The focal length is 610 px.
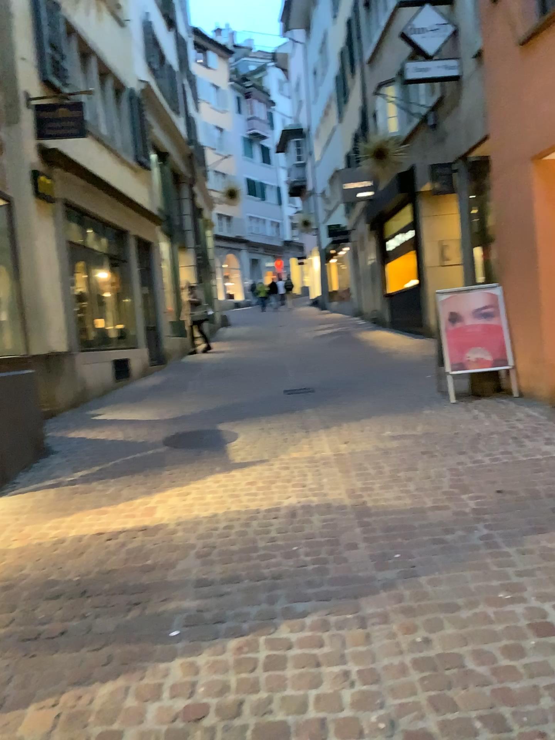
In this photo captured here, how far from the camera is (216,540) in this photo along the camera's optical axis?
10.8 ft

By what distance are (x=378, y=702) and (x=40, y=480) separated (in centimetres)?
329

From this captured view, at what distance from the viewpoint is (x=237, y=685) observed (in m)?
2.09

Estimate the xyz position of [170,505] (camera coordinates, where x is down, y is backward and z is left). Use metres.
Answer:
(0.91, -3.88, 0.67)

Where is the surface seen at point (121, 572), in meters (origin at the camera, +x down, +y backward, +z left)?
(1.03, -3.00, 0.76)

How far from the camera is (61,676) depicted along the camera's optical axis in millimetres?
2207

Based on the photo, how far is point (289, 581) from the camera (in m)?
2.80

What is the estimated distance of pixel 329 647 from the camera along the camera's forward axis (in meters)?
2.26

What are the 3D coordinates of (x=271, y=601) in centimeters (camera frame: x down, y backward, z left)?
(103, -263, 2)

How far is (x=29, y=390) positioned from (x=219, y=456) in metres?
1.61

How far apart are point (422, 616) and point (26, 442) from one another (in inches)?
139

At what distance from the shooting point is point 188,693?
2061 mm

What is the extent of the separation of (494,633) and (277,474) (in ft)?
7.55

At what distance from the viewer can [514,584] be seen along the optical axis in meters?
2.60

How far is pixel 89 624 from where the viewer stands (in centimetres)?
255

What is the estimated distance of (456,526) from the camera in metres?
3.24

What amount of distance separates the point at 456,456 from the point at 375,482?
0.74 m
